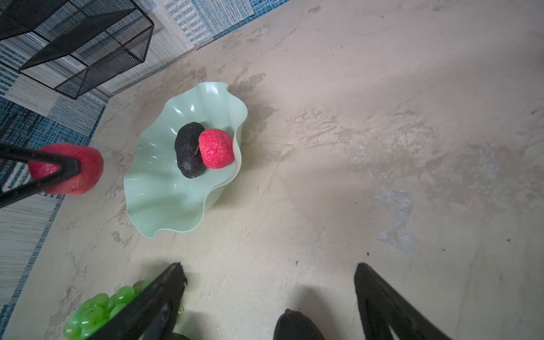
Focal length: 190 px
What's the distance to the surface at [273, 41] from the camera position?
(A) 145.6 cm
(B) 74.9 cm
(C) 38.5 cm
C
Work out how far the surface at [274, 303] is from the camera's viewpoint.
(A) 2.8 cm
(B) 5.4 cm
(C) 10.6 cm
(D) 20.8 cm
D
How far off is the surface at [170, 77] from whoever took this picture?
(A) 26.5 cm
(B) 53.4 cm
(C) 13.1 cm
B
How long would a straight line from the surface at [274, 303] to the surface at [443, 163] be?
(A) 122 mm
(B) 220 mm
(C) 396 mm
B
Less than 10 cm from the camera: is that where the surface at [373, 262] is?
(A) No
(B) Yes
A
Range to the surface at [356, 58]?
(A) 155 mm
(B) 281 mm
B
